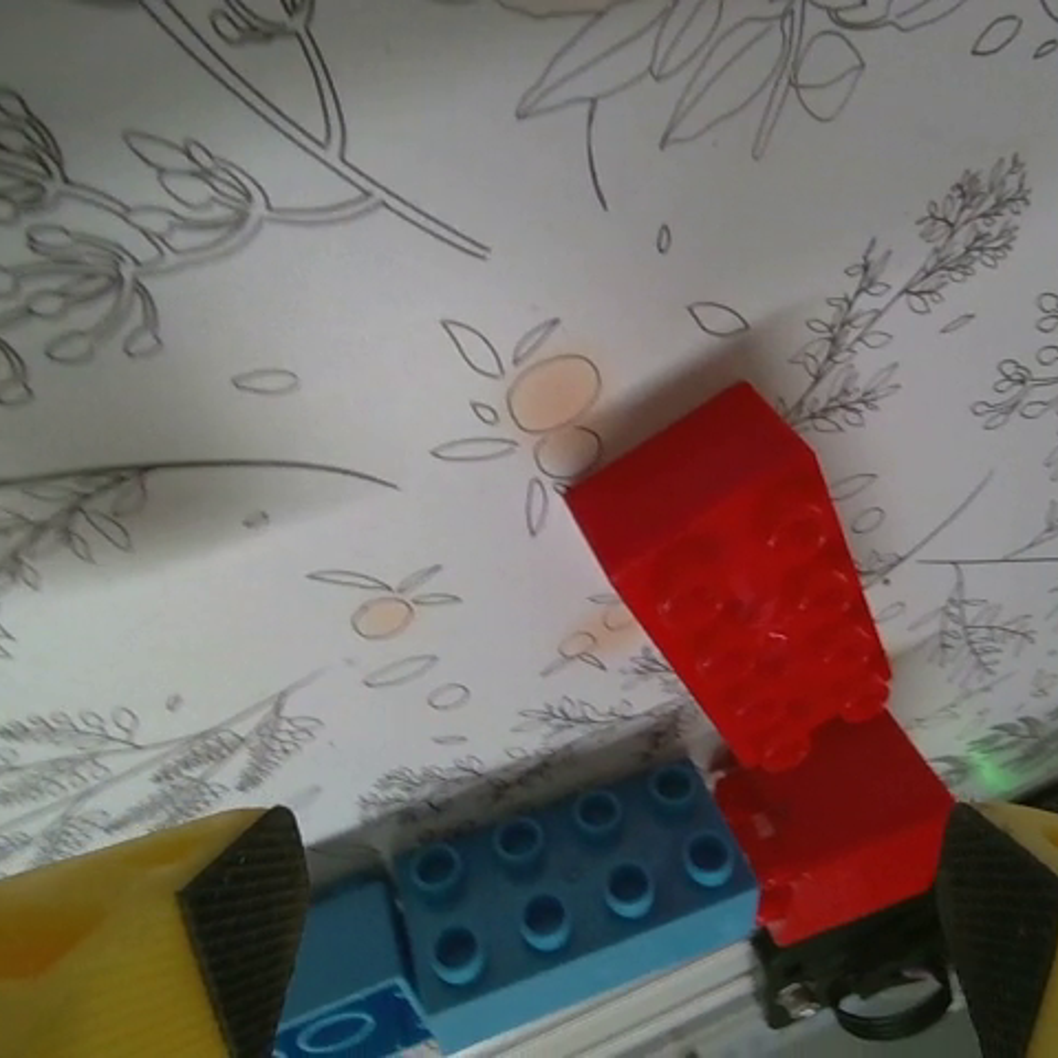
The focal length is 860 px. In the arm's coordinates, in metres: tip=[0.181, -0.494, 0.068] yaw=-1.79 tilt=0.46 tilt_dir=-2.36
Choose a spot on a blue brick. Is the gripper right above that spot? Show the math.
Blue brick: pixel (554, 880)
Where the gripper would land: (491, 570)
Error right in the picture ≈ 0.000 m
Error up in the picture ≈ -0.065 m
Picture right, in the arm's axes = (cos(yaw), sin(yaw)) = (cos(-1.79), sin(-1.79)) = (-0.217, -0.976)
Picture up, in the arm's axes = (-sin(yaw), cos(yaw)) = (0.976, -0.217)
Move = error right × picture right + error up × picture up = 0.000 × (-0.217, -0.976) + (-0.065) × (0.976, -0.217) = (-0.063, 0.014) m
Target = tip + move = (0.181, -0.494) + (-0.063, 0.014) = (0.118, -0.480) m
Length of the move = √((-0.063)² + 0.014²) = 0.065 m
Lined up (within 0.02 m)? 0.065 ≥ 0.02, so no
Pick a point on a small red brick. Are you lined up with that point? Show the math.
Small red brick: pixel (845, 827)
Where the gripper would land: (491, 570)
Error right in the picture ≈ 0.057 m
Error up in the picture ≈ -0.068 m
Picture right, in the arm's axes = (cos(yaw), sin(yaw)) = (cos(-1.79), sin(-1.79)) = (-0.217, -0.976)
Picture up, in the arm's axes = (-sin(yaw), cos(yaw)) = (0.976, -0.217)
Move = error right × picture right + error up × picture up = 0.057 × (-0.217, -0.976) + (-0.068) × (0.976, -0.217) = (-0.079, -0.041) m
Target = tip + move = (0.181, -0.494) + (-0.079, -0.041) = (0.102, -0.535) m
Length of the move = √((-0.079)² + (-0.041)²) = 0.089 m
Lined up (within 0.02 m)? 0.089 ≥ 0.02, so no
